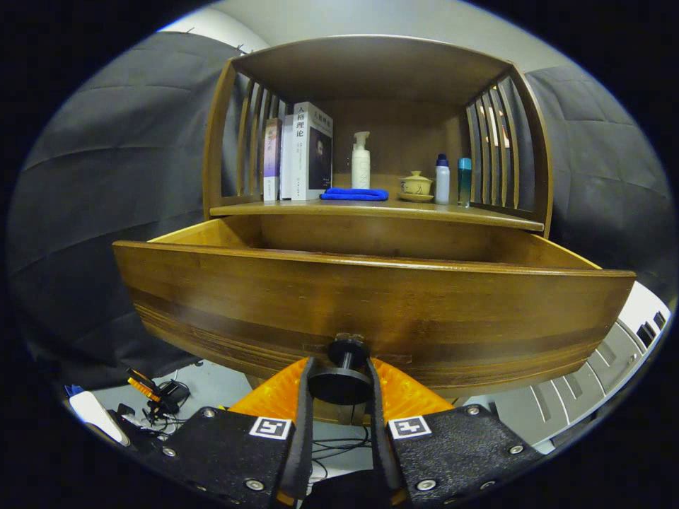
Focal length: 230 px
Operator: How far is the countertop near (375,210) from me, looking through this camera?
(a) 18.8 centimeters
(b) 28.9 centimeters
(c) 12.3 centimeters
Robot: (b)
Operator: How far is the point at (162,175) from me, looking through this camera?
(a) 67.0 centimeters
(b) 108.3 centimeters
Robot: (a)
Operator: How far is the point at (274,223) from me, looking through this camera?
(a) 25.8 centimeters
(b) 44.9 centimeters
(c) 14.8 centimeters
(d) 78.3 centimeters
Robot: (b)
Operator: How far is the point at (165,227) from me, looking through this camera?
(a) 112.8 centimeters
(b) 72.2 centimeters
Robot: (b)
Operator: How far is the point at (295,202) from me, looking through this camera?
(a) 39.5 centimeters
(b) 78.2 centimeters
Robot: (a)
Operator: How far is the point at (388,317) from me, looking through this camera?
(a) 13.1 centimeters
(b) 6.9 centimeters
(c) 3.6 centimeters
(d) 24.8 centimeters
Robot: (a)
